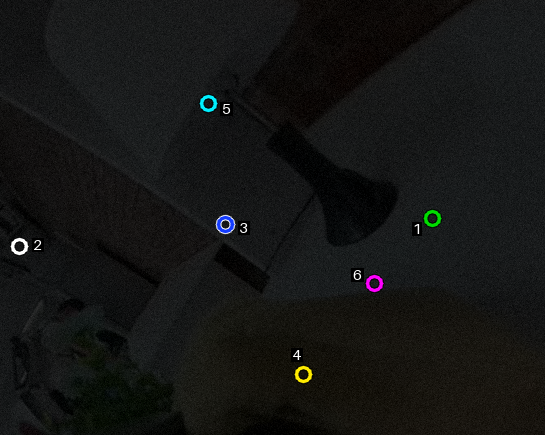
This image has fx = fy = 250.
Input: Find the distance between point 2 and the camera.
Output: 2239 millimetres
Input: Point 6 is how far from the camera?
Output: 224 millimetres
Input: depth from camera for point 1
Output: 221 millimetres
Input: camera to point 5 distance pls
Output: 251 millimetres
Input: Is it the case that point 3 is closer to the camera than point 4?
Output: No
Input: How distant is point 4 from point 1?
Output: 213 millimetres
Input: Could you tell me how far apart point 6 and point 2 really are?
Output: 3877 millimetres
